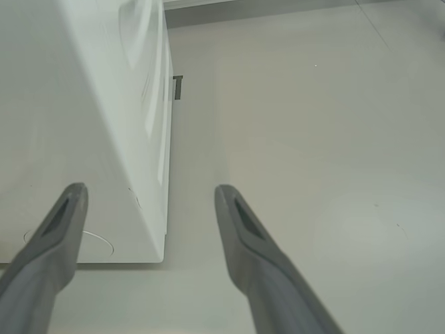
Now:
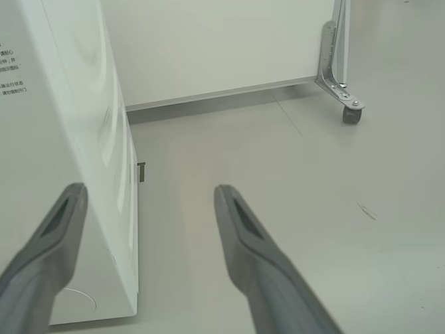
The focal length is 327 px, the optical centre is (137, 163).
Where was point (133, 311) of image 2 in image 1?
[159, 258]
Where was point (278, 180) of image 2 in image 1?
[356, 104]
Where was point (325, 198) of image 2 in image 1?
[420, 130]
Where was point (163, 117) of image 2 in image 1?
[208, 24]
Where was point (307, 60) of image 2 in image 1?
out of view
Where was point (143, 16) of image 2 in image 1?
out of view
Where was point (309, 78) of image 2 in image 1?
out of view
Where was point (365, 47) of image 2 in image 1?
out of view
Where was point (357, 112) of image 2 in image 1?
out of view
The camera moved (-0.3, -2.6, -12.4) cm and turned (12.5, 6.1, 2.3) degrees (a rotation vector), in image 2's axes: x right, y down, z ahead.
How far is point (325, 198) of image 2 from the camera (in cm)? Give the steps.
Match in image 1: (420, 130)
Lens distortion: too large to triangulate
Depth by eye ≈ 64.5 cm
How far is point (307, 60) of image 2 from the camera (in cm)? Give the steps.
Match in image 1: out of view, so can't triangulate
Depth by eye ≈ 89.0 cm
